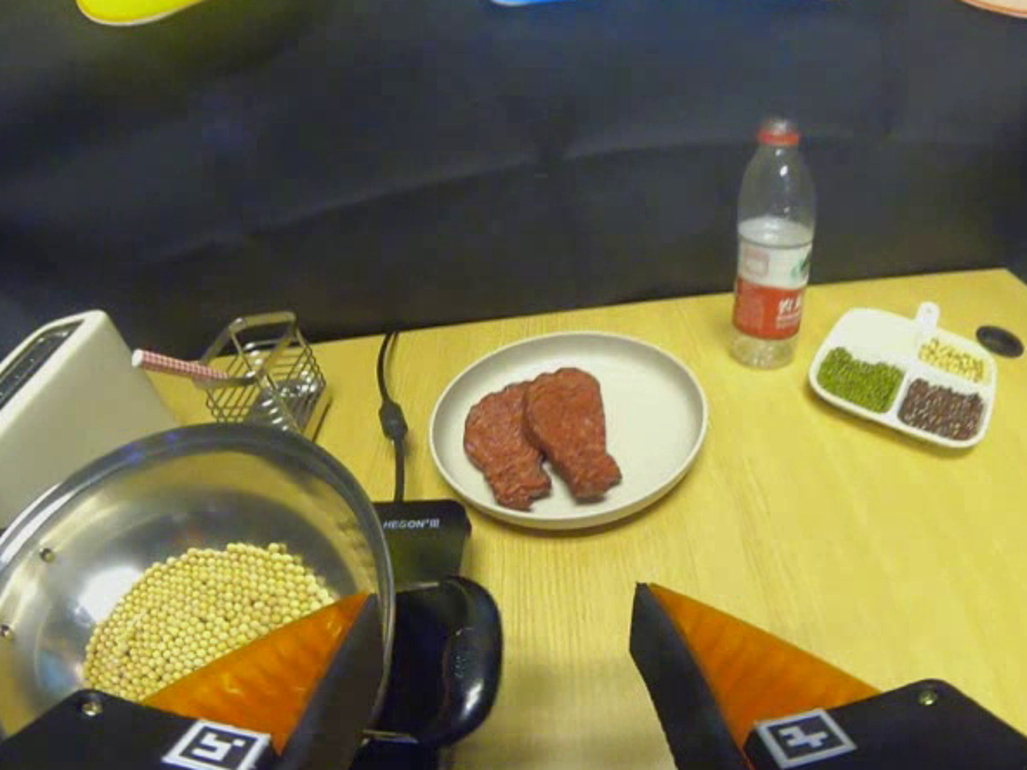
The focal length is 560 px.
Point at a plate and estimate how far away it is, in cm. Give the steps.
Position in the image: (660, 385)
Opposite edges: (431, 430), (706, 430)
Span in pixels = 706 - 431 = 275 px
True span ≈ 21.1 cm
Distance = focal length * true span / span in pixels = 560 * 21.1 / 275 = 43.0 cm
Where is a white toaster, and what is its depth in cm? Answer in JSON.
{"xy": [40, 411], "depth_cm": 27.7}
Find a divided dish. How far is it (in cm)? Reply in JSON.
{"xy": [904, 375], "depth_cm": 37.6}
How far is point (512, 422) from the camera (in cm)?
43.0
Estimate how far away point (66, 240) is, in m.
0.484
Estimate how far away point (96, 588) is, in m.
0.245
